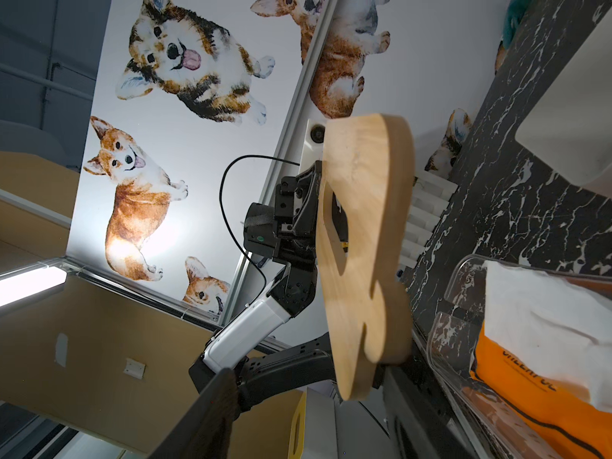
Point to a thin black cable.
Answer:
[220,198]

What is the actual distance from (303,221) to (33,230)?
1267 millimetres

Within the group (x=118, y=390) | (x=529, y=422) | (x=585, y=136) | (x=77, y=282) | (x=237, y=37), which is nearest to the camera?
(x=529, y=422)

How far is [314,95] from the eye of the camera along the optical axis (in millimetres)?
681

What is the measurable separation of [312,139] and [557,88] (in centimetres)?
26.2

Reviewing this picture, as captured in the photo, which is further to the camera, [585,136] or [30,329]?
[30,329]

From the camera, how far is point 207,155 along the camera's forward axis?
0.74 meters

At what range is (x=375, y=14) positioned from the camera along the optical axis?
0.64 m

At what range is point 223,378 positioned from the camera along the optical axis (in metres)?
0.08

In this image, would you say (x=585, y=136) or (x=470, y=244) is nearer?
(x=585, y=136)

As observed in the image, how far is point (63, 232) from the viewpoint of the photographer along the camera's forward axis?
39.68 inches

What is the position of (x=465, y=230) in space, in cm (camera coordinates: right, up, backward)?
(29.5, -0.3, -47.0)

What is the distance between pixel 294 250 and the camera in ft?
1.34

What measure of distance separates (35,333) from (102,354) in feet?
0.95

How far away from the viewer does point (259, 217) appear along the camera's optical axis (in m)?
0.41

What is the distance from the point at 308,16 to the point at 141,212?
0.69 metres

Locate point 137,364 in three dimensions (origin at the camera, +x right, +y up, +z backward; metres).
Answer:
(-0.662, -0.496, -1.015)

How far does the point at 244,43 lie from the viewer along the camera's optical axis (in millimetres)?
680
